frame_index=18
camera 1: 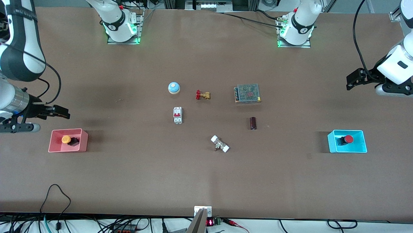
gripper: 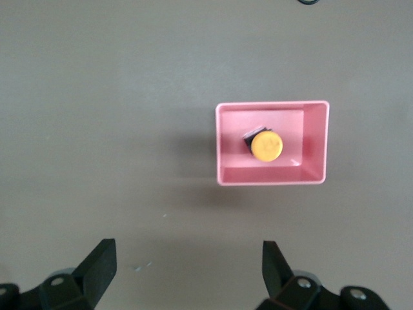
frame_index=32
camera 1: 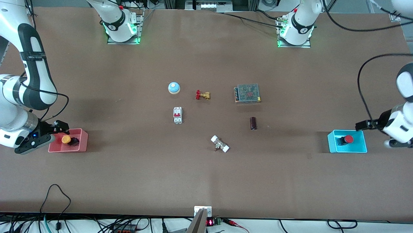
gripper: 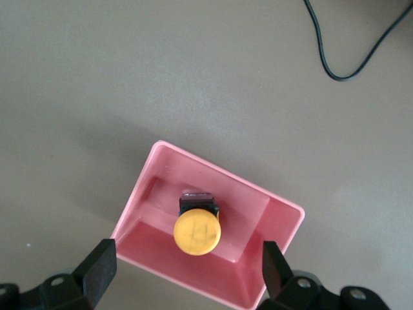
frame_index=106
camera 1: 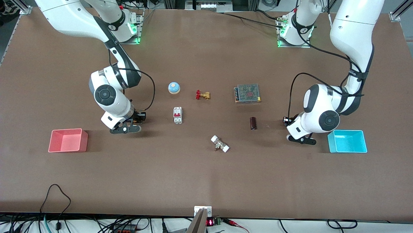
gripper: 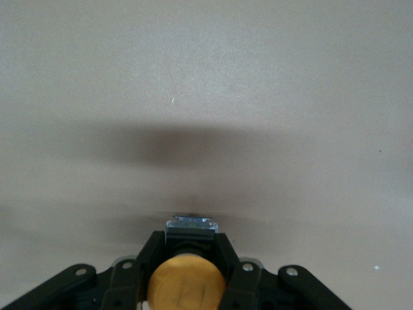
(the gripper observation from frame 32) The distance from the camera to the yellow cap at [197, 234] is 20.3 centimetres.
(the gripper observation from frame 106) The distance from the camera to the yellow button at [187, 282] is 11.6 centimetres.
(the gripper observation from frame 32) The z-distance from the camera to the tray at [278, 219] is 25.0 centimetres.
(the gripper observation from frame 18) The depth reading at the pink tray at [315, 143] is 35.3 centimetres.
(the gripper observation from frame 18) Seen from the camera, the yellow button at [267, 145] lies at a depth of 31.5 centimetres.
